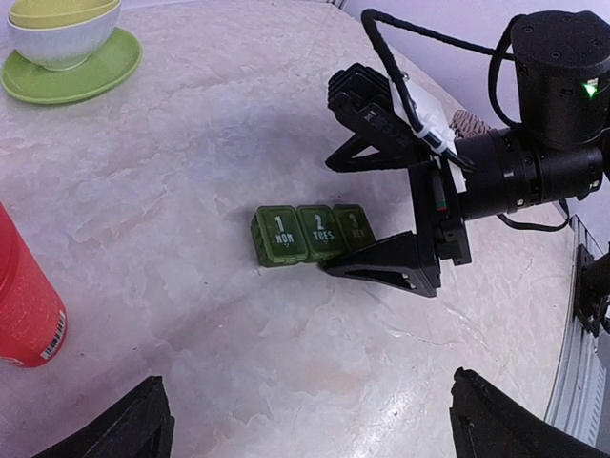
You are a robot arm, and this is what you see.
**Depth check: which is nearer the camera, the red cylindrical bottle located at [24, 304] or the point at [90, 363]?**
the red cylindrical bottle located at [24, 304]

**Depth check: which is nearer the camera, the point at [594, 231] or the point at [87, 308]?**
the point at [87, 308]

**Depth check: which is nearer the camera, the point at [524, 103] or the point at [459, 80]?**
the point at [524, 103]

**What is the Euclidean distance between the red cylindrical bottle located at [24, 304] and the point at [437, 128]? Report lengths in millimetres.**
203mm

